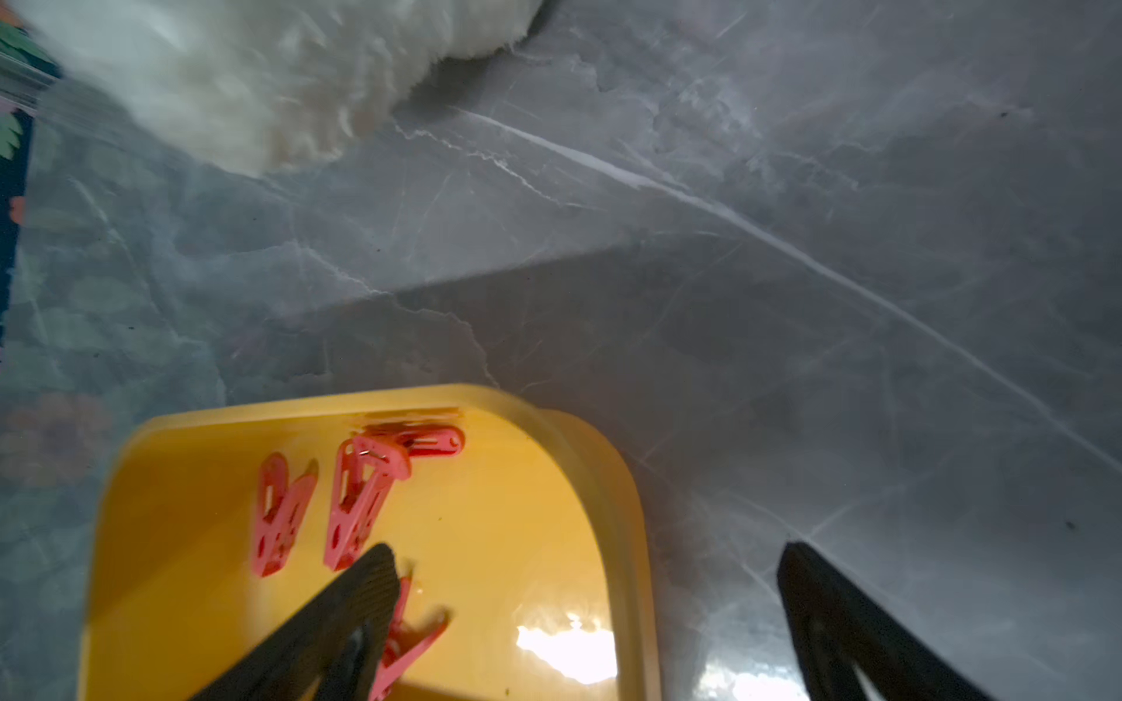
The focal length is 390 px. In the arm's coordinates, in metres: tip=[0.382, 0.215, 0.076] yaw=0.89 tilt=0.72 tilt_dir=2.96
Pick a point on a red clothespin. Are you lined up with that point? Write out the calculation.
Red clothespin: pixel (282, 507)
Where the gripper would land if lowered vertically: (638, 508)
Error right in the image ≈ -0.187 m
Error up in the image ≈ -0.014 m
Image right, in the arm's axes = (cos(yaw), sin(yaw)) = (cos(0.89), sin(0.89)) = (0.629, 0.777)
Image up, in the arm's axes = (-sin(yaw), cos(yaw)) = (-0.777, 0.629)
Move = error right × image right + error up × image up = -0.187 × (0.629, 0.777) + (-0.014) × (-0.777, 0.629) = (-0.107, -0.154) m
New position = tip + move = (0.382, 0.215) + (-0.107, -0.154) = (0.275, 0.061) m
Distance to move = √((-0.107)² + (-0.154)²) = 0.188 m
Lined up (within 0.02 m)? 0.188 ≥ 0.02, so no
